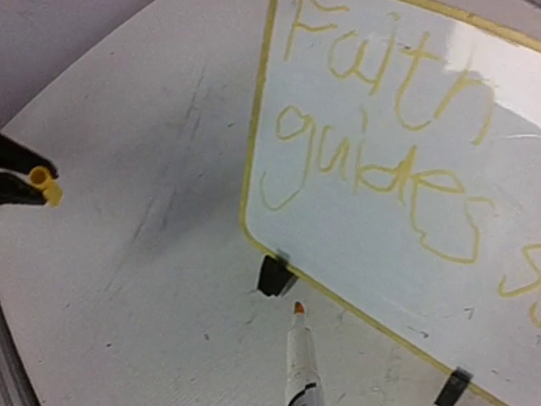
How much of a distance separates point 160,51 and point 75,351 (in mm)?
396

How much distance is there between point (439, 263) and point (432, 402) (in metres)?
0.114

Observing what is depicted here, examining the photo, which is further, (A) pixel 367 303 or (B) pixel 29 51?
(B) pixel 29 51

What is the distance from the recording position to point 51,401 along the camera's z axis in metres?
0.372

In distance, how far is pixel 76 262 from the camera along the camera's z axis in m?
0.443

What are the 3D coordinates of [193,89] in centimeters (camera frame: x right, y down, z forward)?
(-9.2, -13.4, 52.0)

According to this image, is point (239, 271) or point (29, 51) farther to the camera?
point (29, 51)

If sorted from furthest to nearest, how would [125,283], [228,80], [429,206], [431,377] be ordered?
[228,80] → [125,283] → [431,377] → [429,206]

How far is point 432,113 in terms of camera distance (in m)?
0.221

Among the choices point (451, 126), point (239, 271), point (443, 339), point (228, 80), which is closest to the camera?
point (451, 126)

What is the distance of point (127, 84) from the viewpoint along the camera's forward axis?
567 mm

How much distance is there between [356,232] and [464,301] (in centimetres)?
8.1

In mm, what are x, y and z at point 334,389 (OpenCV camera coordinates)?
(46, 137, 310)

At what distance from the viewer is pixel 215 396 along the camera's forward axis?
0.333 m

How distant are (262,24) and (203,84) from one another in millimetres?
115

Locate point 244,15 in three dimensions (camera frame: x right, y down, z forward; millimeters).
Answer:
(-38, -252, 572)

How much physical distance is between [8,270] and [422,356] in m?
0.458

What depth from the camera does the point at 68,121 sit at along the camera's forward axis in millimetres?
571

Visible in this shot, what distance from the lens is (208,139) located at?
0.470 m

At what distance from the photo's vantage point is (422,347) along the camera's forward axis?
10.96 inches

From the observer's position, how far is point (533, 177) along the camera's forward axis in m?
0.196

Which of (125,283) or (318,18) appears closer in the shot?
(318,18)

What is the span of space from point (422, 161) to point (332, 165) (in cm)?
6.2
